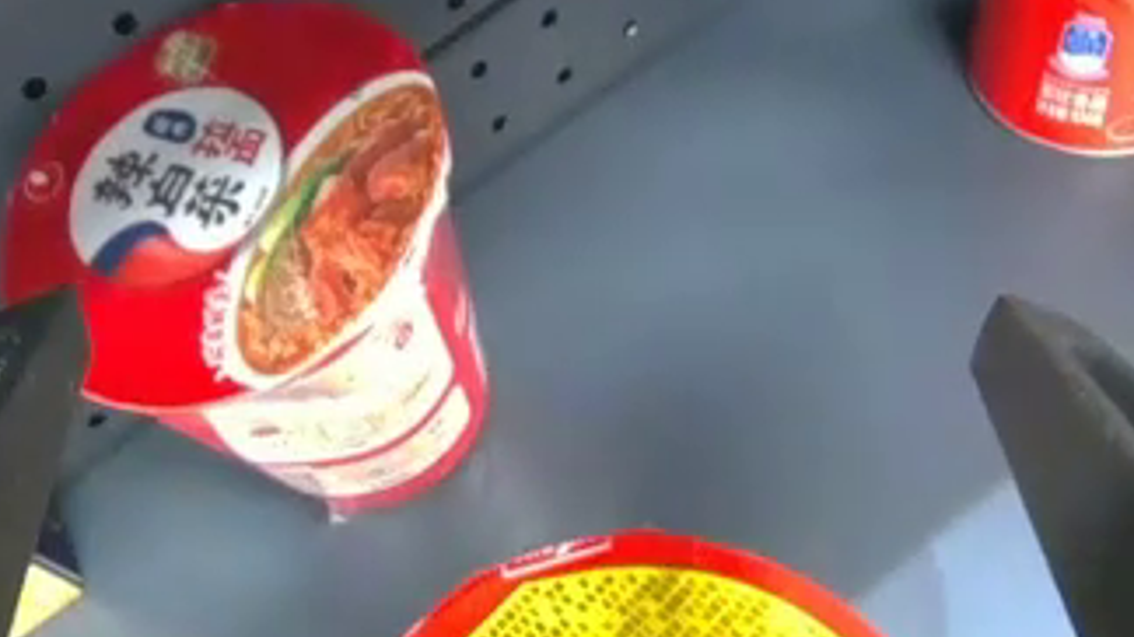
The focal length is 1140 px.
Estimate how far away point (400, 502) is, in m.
0.32
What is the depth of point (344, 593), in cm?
31.1
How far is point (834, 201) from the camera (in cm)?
32.4
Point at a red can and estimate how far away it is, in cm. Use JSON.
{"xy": [225, 201], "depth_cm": 24.4}
